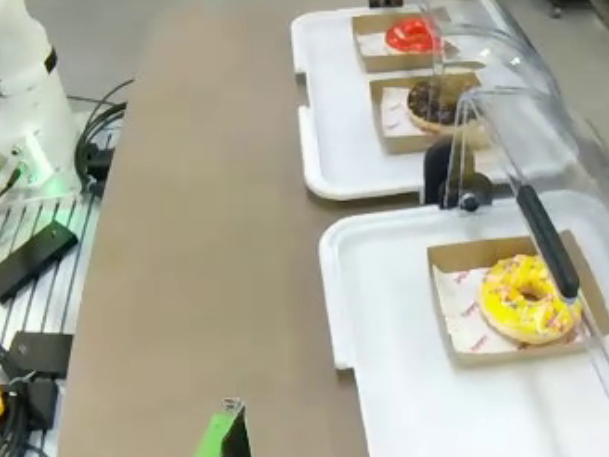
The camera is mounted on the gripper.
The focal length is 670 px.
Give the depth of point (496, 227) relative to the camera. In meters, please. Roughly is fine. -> about 0.66 m
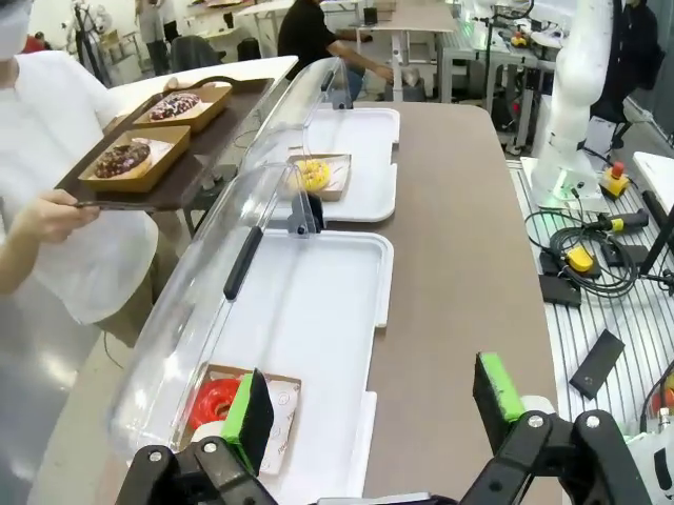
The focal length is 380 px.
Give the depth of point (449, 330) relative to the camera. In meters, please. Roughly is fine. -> about 0.52 m
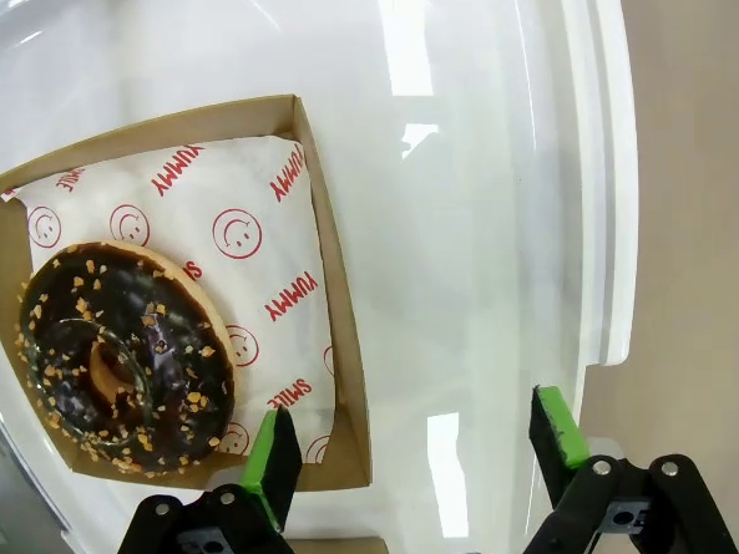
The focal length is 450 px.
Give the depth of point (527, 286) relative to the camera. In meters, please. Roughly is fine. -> about 0.15 m
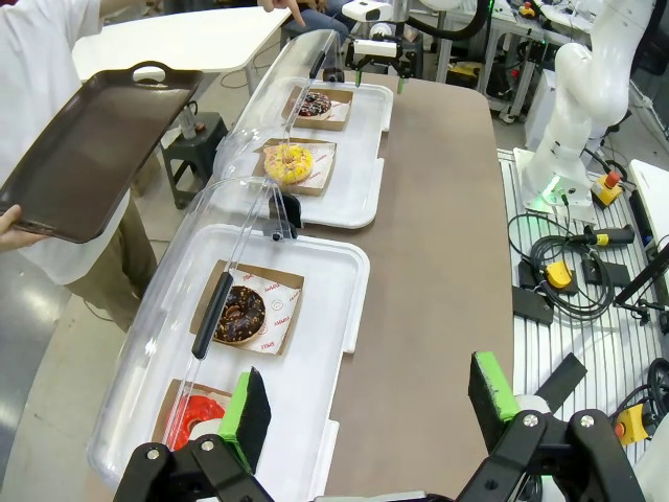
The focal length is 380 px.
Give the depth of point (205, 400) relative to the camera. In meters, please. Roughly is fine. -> about 0.47 m
